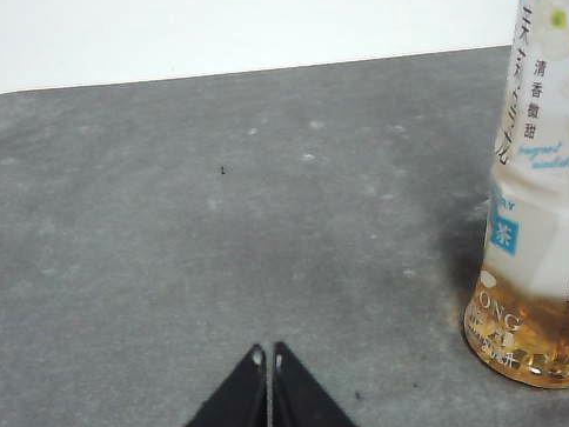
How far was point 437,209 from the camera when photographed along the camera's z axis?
0.386 metres

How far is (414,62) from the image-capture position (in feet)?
2.202

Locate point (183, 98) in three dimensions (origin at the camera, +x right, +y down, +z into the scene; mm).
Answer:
(-117, -134, 625)

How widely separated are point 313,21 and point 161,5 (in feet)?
0.591

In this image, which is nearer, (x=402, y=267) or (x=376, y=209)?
(x=402, y=267)

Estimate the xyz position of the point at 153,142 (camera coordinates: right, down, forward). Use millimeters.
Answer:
(-127, -69, 518)

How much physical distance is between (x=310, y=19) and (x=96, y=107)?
0.901 ft

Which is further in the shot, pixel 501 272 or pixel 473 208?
pixel 473 208

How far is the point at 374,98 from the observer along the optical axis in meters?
0.582

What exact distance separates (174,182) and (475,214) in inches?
9.33

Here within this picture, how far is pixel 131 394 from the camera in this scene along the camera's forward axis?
26.0 centimetres

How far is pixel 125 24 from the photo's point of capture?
0.637m

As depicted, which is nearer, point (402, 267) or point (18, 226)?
point (402, 267)

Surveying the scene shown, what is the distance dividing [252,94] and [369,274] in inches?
13.70

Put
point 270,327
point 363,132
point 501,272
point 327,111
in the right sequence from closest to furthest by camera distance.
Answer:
point 501,272
point 270,327
point 363,132
point 327,111

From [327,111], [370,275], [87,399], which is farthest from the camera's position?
[327,111]

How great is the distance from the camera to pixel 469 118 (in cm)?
51.8

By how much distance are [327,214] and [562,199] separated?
0.200 metres

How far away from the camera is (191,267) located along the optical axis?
0.346 m

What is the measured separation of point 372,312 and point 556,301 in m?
0.098

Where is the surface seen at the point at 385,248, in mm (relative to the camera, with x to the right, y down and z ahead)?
(66, 23, 351)

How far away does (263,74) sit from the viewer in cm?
67.7

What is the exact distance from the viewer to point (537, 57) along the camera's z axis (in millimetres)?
190
